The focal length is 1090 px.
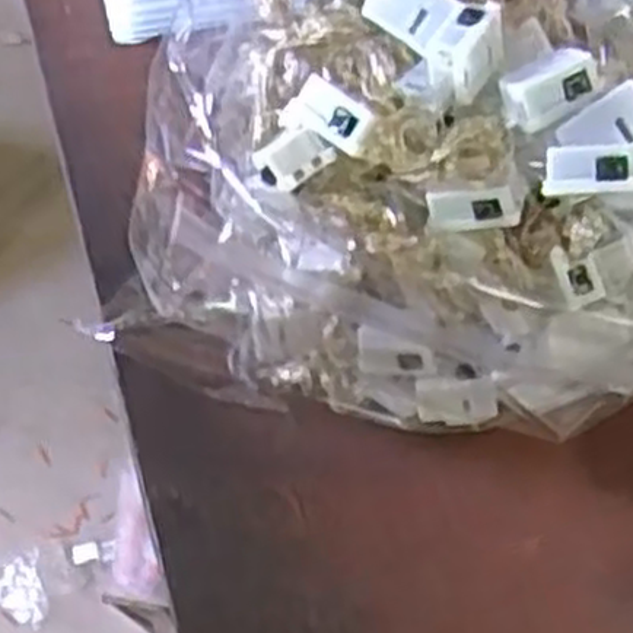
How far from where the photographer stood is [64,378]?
122.9cm

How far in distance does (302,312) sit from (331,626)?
0.364ft

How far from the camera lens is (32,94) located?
153.9 centimetres

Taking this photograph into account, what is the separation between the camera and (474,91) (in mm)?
319

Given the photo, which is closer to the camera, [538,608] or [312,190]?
[312,190]

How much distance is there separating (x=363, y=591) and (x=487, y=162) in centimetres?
15.0

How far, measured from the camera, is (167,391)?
0.403 m

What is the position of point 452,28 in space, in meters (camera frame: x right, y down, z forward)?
(0.040, -0.083, 0.322)

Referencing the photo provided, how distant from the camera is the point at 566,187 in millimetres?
300

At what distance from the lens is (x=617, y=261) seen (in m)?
0.347

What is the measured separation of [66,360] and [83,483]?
0.141m

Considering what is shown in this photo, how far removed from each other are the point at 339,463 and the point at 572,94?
151 millimetres

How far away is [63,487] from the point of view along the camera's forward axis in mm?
1199

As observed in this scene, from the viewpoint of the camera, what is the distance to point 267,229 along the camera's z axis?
32.5cm

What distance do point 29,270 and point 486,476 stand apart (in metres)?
1.065

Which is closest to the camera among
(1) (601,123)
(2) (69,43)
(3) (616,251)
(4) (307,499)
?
(1) (601,123)

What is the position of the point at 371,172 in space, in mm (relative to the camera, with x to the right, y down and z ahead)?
(16, -41, 317)

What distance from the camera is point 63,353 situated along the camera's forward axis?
123.7 centimetres

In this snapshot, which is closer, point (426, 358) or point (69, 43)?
point (426, 358)

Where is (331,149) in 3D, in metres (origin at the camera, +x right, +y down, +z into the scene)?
(0.004, -0.047, 0.315)

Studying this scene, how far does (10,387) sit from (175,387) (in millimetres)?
885

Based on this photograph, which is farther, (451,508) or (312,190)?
(451,508)

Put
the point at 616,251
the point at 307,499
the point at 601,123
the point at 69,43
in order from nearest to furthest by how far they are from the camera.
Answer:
1. the point at 601,123
2. the point at 616,251
3. the point at 307,499
4. the point at 69,43
